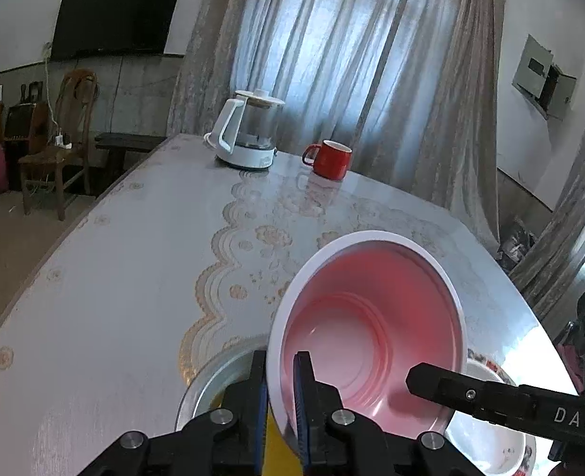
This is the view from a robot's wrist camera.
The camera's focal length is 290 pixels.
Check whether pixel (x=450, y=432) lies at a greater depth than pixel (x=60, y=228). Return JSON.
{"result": false}

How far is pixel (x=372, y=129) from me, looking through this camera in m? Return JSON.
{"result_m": 1.79}

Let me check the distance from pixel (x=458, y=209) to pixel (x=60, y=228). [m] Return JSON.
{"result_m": 2.61}

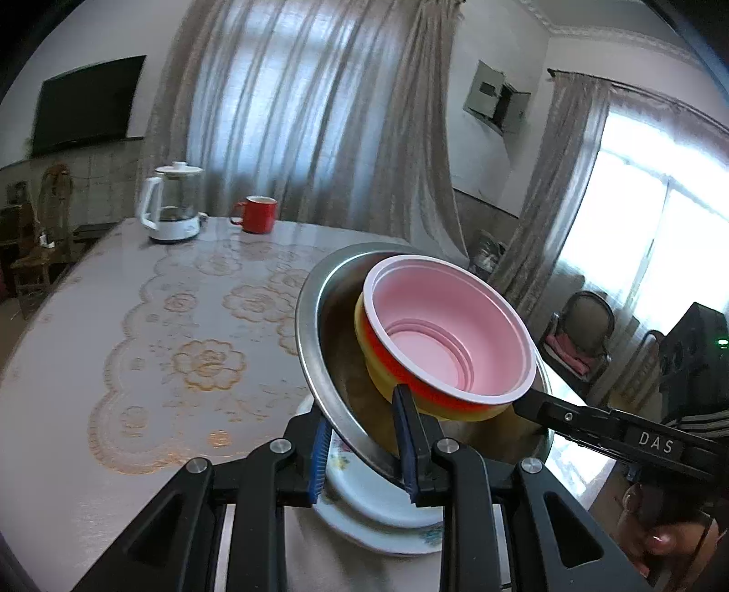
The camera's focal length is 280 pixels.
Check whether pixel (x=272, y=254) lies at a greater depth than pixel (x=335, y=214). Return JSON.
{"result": false}

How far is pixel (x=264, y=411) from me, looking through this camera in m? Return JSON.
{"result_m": 0.27}

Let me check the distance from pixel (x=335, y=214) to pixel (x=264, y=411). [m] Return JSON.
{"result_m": 1.76}

